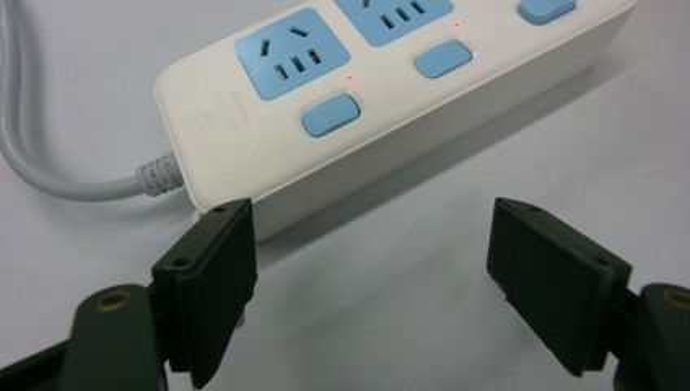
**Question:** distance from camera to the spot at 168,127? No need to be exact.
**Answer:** 5 inches

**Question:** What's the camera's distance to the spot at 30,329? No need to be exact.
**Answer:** 5 inches

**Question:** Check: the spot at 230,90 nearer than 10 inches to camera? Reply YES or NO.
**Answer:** YES

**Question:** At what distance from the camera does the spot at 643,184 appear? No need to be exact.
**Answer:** 5 inches

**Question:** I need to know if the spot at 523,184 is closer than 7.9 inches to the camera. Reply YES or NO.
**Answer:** YES

